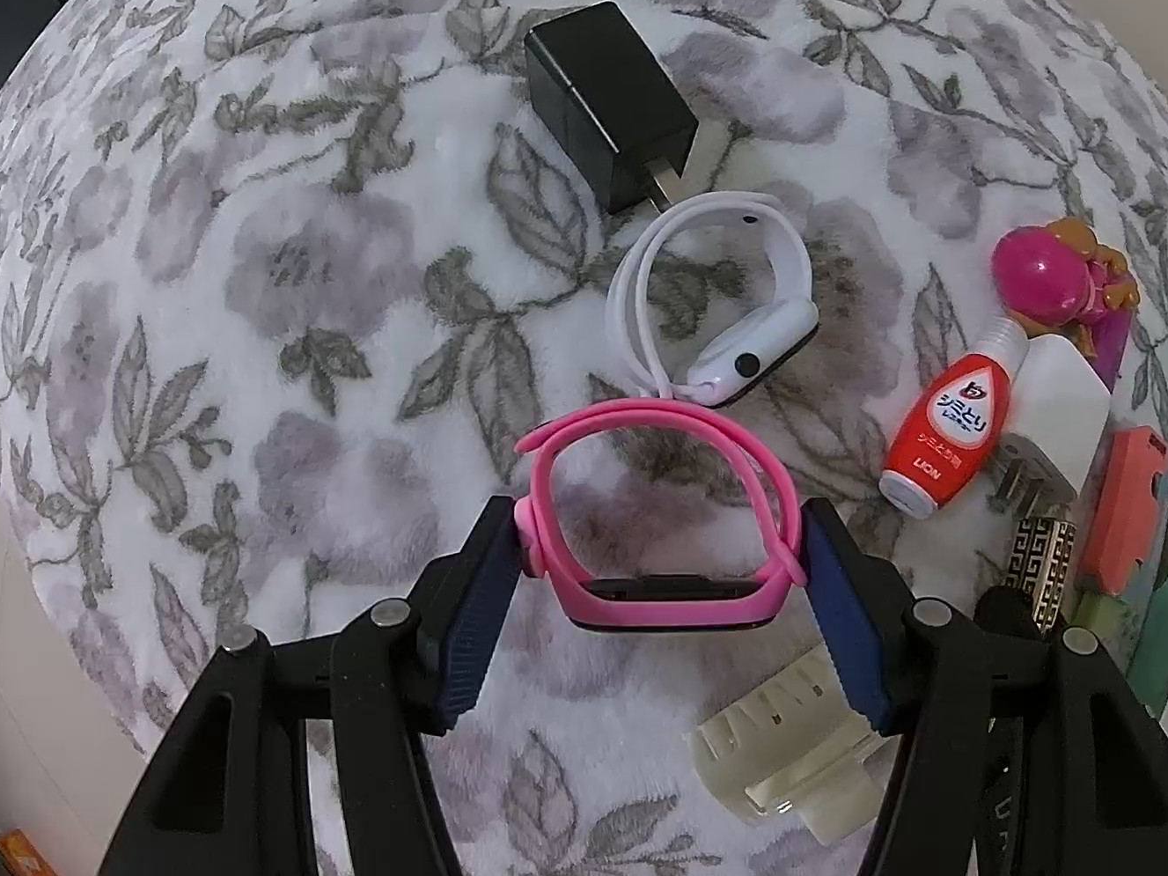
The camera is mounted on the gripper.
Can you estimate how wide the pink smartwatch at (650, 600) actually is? Somewhere near 6.0 cm.
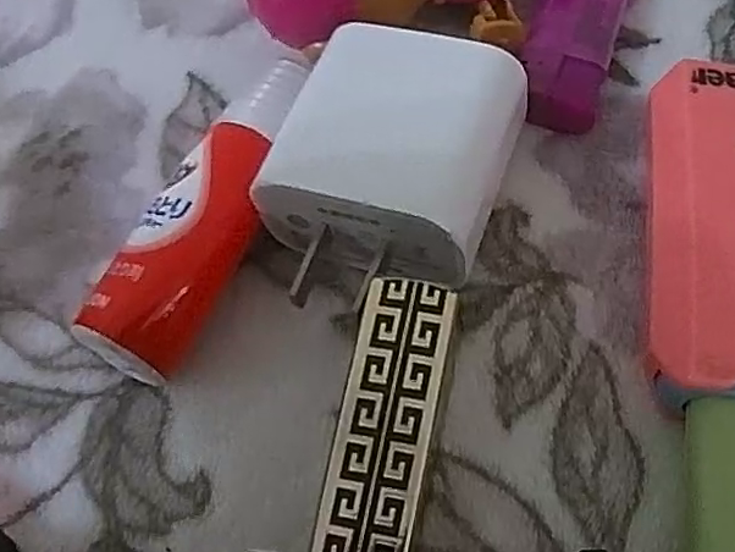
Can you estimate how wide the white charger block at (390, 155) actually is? Somewhere near 4.2 cm.
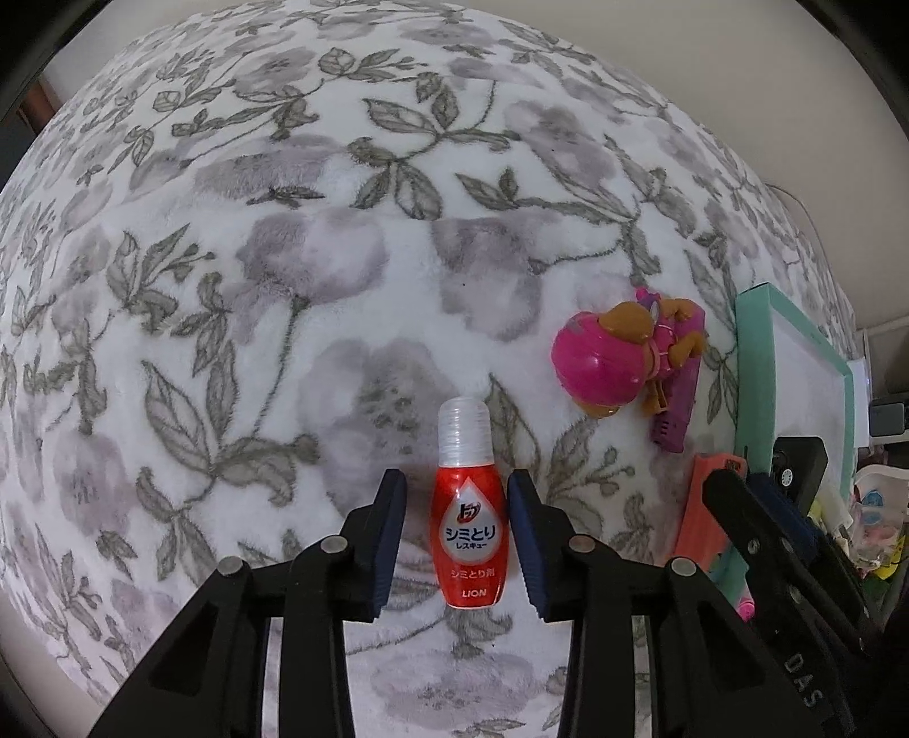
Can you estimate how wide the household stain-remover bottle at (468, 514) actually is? Somewhere near 2.5 cm.
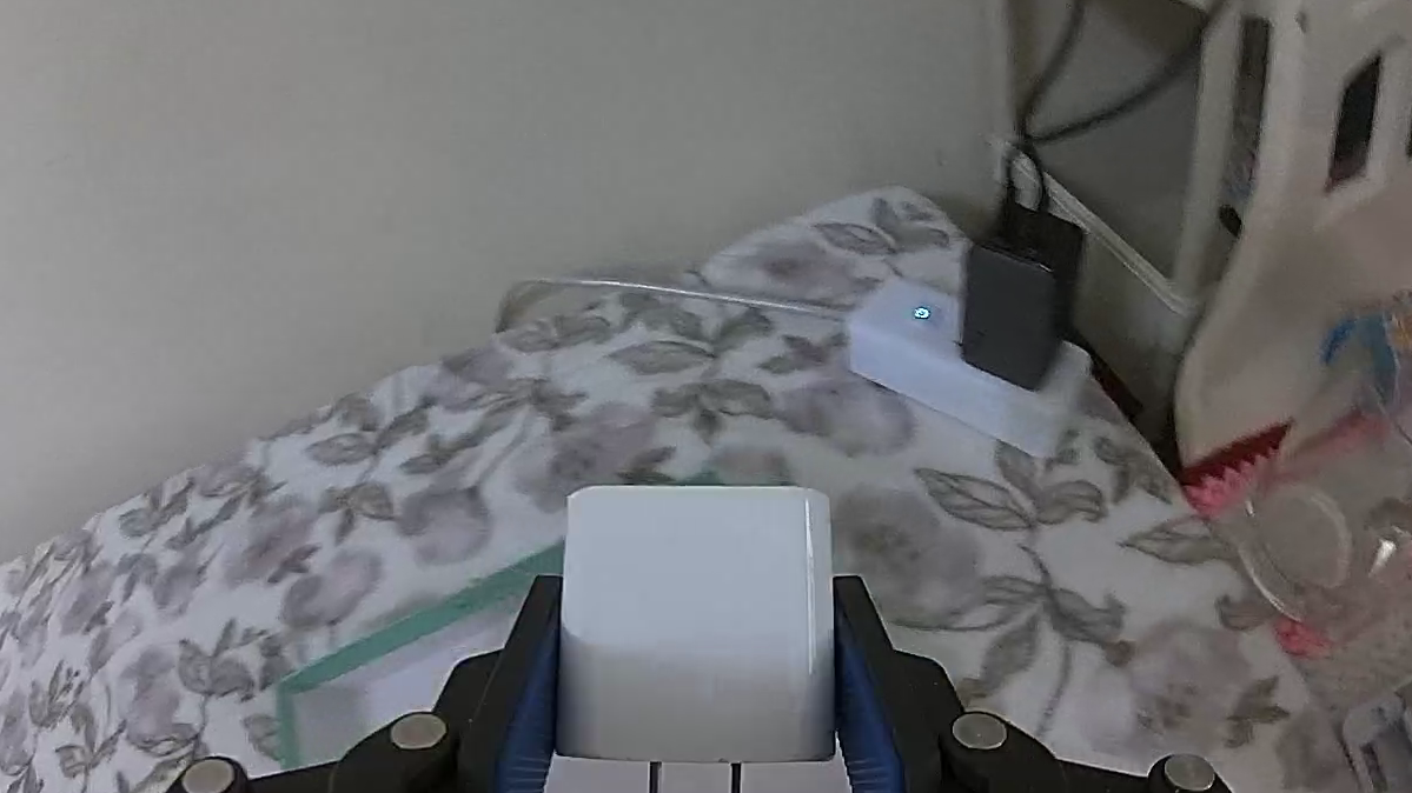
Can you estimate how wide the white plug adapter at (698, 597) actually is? Somewhere near 4.0 cm.
